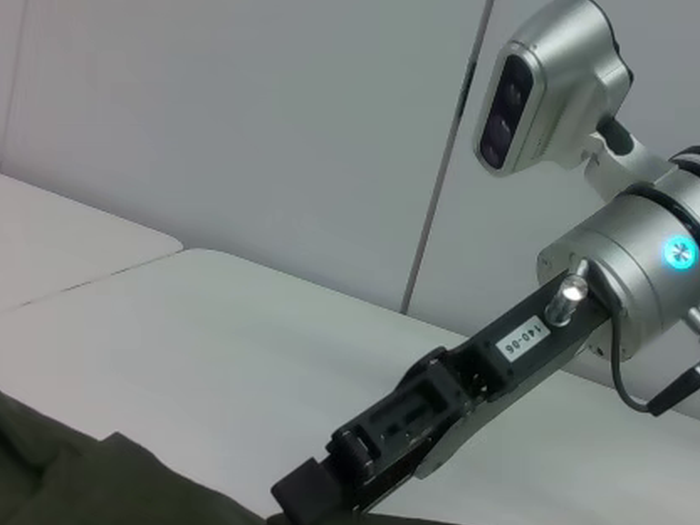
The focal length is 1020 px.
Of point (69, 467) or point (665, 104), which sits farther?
point (665, 104)

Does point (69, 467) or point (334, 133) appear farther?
point (334, 133)

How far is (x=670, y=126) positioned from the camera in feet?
2.372

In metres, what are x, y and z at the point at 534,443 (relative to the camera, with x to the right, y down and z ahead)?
(0.111, 0.110, 0.618)

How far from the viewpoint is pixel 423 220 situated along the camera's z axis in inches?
31.28

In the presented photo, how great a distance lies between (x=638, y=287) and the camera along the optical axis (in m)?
0.424

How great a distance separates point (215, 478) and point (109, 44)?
0.479 m

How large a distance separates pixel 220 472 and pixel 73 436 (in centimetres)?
7.2

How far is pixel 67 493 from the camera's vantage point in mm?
431

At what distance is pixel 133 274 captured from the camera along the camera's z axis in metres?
0.735

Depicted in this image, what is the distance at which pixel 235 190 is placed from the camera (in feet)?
2.751

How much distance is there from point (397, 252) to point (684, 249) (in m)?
0.386

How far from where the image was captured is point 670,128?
72.3cm

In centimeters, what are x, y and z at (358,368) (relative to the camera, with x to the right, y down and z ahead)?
(0.5, 6.9, 66.8)

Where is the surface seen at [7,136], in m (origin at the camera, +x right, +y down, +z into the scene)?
(-0.297, -0.110, 0.897)

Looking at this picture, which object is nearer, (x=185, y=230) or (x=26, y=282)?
(x=26, y=282)

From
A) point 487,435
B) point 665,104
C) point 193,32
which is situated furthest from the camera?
point 193,32

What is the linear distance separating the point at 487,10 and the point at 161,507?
46.8 centimetres

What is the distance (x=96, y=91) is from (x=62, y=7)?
0.243 feet

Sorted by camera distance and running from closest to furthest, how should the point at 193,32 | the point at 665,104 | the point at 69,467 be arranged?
the point at 69,467
the point at 665,104
the point at 193,32

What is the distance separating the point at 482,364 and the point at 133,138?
52.4 cm

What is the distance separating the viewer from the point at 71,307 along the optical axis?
64.8 centimetres

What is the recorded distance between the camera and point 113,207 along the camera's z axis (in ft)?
2.877
